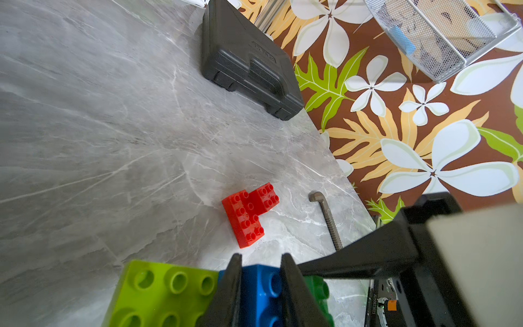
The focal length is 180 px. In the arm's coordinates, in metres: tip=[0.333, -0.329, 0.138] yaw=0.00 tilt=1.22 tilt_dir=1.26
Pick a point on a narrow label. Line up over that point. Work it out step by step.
Narrow label: at (373, 303)
Going straight down, the gripper lands at: (260, 265)
Offset right in the image ≈ 0.399 m
Offset up in the image ≈ -0.013 m
Image right, in the arm's axes = (cos(yaw), sin(yaw)) = (cos(0.00), sin(0.00)) = (1.000, 0.000)
Image up, in the arm's axes = (-sin(yaw), cos(yaw)) = (0.000, 1.000)
Move = offset right × image right + offset up × image up = 0.399 × (1.000, 0.000) + (-0.013) × (0.000, 1.000) = (0.399, -0.013) m
Target = tip + move = (0.333, -0.329) + (0.399, -0.013) = (0.732, -0.342) m
Length of the move = √(0.399² + (-0.013)²) = 0.399 m
Lined up to begin with (within 0.02 m)? 0.399 ≥ 0.02, so no
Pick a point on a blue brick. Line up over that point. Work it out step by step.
Blue brick: at (262, 291)
Going straight down, the gripper lands at: (260, 265)
Offset right in the image ≈ -0.006 m
Offset up in the image ≈ -0.011 m
Image right, in the arm's axes = (cos(yaw), sin(yaw)) = (cos(0.00), sin(0.00)) = (1.000, 0.000)
Image up, in the arm's axes = (-sin(yaw), cos(yaw)) = (0.000, 1.000)
Move = offset right × image right + offset up × image up = -0.006 × (1.000, 0.000) + (-0.011) × (0.000, 1.000) = (-0.006, -0.011) m
Target = tip + move = (0.333, -0.329) + (-0.006, -0.011) = (0.327, -0.340) m
Length of the move = √((-0.006)² + (-0.011)²) = 0.013 m
Lined up to begin with (within 0.02 m)? 0.013 < 0.02, so yes
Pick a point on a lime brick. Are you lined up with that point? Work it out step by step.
Lime brick: at (158, 288)
Going straight down, the gripper lands at: (260, 265)
Offset right in the image ≈ -0.042 m
Offset up in the image ≈ -0.010 m
Image right, in the arm's axes = (cos(yaw), sin(yaw)) = (cos(0.00), sin(0.00)) = (1.000, 0.000)
Image up, in the arm's axes = (-sin(yaw), cos(yaw)) = (0.000, 1.000)
Move = offset right × image right + offset up × image up = -0.042 × (1.000, 0.000) + (-0.010) × (0.000, 1.000) = (-0.042, -0.010) m
Target = tip + move = (0.333, -0.329) + (-0.042, -0.010) = (0.291, -0.339) m
Length of the move = √((-0.042)² + (-0.010)²) = 0.043 m
Lined up (within 0.02 m)? 0.043 ≥ 0.02, so no
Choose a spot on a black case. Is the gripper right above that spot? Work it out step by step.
Black case: at (246, 65)
Going straight down, the gripper lands at: (260, 265)
Offset right in the image ≈ 0.019 m (measured in the arm's xy plane; from this camera angle, the point appears left of the landing spot)
Offset up in the image ≈ 0.303 m
Image right, in the arm's axes = (cos(yaw), sin(yaw)) = (cos(0.00), sin(0.00)) = (1.000, 0.000)
Image up, in the arm's axes = (-sin(yaw), cos(yaw)) = (0.000, 1.000)
Move = offset right × image right + offset up × image up = 0.019 × (1.000, 0.000) + 0.303 × (0.000, 1.000) = (0.019, 0.303) m
Target = tip + move = (0.333, -0.329) + (0.019, 0.303) = (0.352, -0.026) m
Length of the move = √(0.019² + 0.303²) = 0.304 m
Lined up (within 0.02 m)? 0.304 ≥ 0.02, so no
